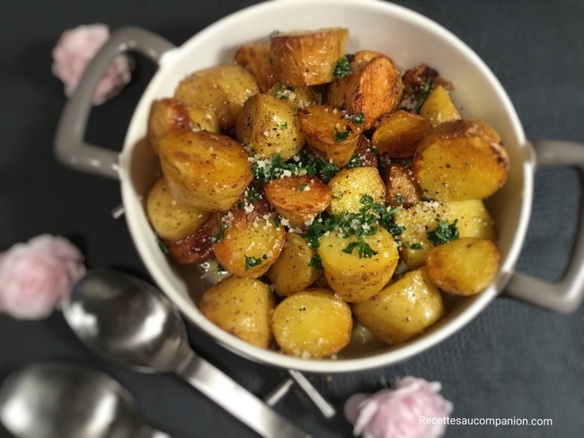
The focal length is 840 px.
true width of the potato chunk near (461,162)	4.5 cm.
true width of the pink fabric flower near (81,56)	4.6 cm.
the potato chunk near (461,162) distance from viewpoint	38.7 cm.
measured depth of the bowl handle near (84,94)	40.3 cm.
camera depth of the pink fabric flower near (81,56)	49.6 cm.
